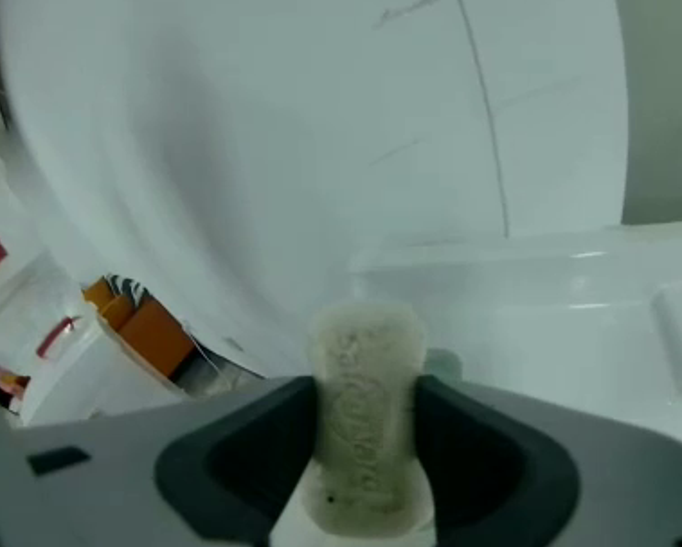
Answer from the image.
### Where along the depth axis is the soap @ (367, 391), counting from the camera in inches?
approx. 4.3in

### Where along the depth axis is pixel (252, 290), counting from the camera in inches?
approx. 22.2in

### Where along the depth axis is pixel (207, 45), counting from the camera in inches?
approx. 8.3in

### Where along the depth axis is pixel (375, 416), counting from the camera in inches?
approx. 4.3in

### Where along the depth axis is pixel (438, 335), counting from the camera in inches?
approx. 8.5in

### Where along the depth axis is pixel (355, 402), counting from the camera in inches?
approx. 4.3in

